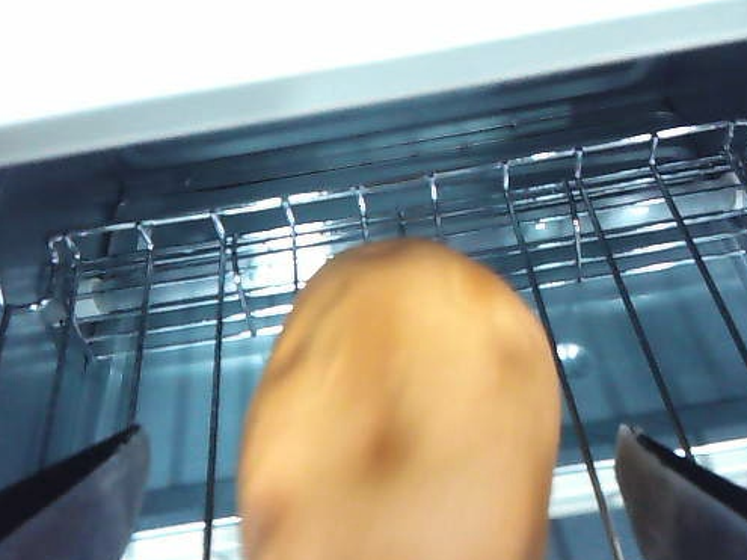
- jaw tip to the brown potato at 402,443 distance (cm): 2.4
